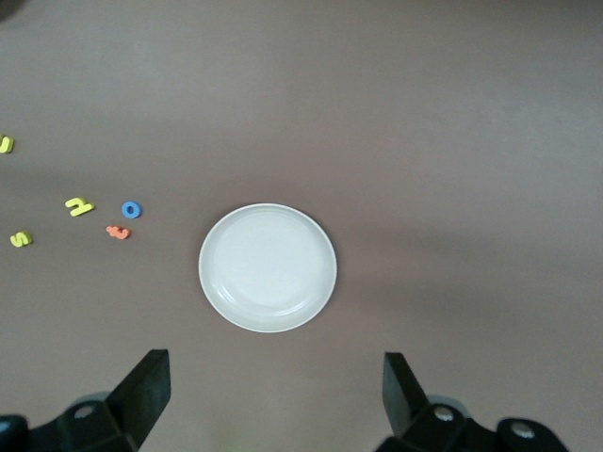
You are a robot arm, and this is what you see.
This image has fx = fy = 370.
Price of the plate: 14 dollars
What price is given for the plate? The given price is 14 dollars.
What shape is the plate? The plate is round.
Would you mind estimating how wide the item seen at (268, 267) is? 20.0 centimetres
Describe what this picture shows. A white plate sits on a plain greyish surface with a few small colourful letter-like pieces to its left and two black gripper parts at the bottom edge.
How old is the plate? Can't tell from the photo.
